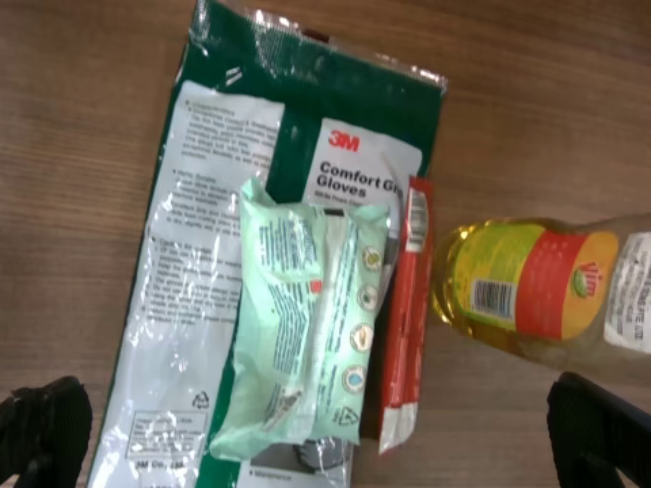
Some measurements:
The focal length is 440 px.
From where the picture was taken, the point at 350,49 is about 231mm away.
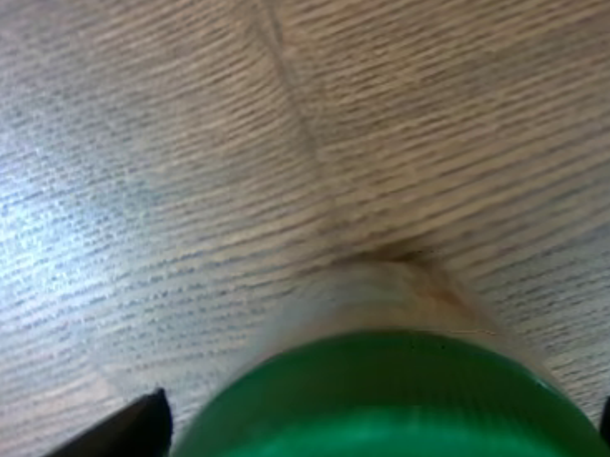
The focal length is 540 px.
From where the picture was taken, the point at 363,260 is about 141mm away.
